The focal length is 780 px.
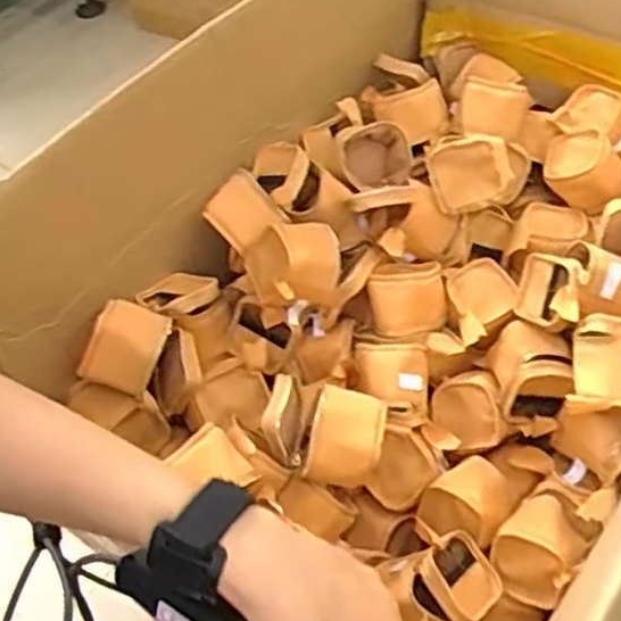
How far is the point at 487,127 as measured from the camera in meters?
0.888

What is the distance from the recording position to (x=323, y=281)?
783 mm

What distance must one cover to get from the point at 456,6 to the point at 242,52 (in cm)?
34.8

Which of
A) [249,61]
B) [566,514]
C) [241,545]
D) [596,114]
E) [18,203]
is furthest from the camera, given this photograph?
[596,114]

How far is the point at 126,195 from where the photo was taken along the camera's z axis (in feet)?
2.510

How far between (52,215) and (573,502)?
548 mm

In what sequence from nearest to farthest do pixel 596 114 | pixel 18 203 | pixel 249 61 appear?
pixel 18 203 < pixel 249 61 < pixel 596 114

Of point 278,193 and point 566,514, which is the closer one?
point 566,514

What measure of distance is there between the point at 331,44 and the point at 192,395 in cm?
43.3

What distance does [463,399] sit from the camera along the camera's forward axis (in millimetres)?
789

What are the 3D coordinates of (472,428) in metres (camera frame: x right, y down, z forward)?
(0.165, 0.119, 0.784)

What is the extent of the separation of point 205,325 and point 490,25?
54.1cm

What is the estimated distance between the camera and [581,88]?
934 mm

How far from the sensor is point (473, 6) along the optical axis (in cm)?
99.2

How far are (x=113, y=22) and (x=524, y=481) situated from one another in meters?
1.649

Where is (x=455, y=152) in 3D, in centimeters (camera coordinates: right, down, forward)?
(15.4, -16.7, 82.0)

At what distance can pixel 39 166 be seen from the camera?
2.166 ft

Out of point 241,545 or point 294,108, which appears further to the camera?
point 294,108

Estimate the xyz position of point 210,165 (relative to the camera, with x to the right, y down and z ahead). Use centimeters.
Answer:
(-10.4, -15.4, 84.3)

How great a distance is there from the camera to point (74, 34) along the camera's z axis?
1943 millimetres

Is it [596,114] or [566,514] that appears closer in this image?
[566,514]

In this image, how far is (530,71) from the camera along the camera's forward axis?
99.6 cm

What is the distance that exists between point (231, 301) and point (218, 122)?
0.189 m
